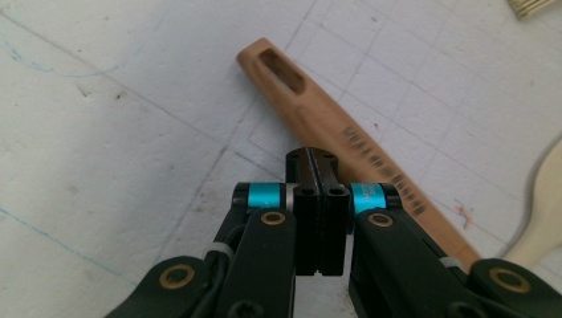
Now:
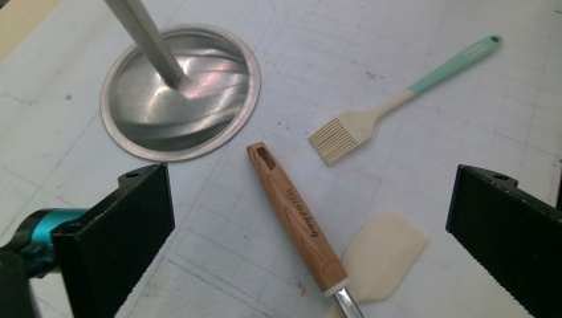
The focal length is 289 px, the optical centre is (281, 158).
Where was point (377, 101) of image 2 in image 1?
out of view
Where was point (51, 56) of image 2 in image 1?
out of view
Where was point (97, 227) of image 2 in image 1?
on the gripper
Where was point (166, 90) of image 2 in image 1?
out of view
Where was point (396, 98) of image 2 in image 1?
out of view
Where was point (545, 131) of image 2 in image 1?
out of view
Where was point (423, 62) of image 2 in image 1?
out of view
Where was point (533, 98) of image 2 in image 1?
out of view
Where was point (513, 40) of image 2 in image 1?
out of view
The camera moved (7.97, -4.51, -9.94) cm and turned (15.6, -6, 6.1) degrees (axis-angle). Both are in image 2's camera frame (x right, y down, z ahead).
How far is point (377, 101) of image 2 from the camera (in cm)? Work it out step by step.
In image 1: out of view, so can't triangulate
Depth ≈ 25.1 cm
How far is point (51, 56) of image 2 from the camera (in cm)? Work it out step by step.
In image 1: out of view, so can't triangulate
Depth ≈ 28.9 cm
